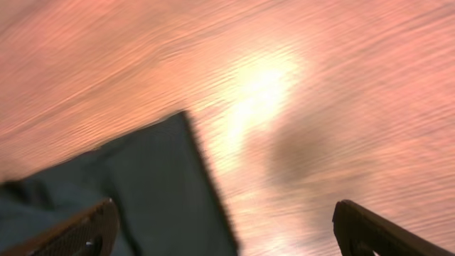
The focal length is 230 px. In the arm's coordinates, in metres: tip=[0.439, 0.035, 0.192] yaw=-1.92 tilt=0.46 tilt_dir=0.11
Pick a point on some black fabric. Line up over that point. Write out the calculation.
Black fabric: pixel (144, 171)
Spot straight below the gripper: (259, 151)
Offset right in the picture ≈ -0.161 m
Offset up in the picture ≈ -0.033 m
Picture right, in the arm's axes = (cos(yaw), sin(yaw)) = (cos(-1.92), sin(-1.92)) = (-0.342, -0.940)
Picture up, in the arm's axes = (-sin(yaw), cos(yaw)) = (0.940, -0.342)
Move = offset right · picture right + offset up · picture up = -0.161 · (-0.342, -0.940) + (-0.033) · (0.940, -0.342) = (0.024, 0.163) m
New position = tip + move = (0.439, 0.035) + (0.024, 0.163) = (0.463, 0.198) m
Length of the move = √(0.024² + 0.163²) = 0.165 m
Lined up already (within 0.02 m)? 0.165 ≥ 0.02, so no
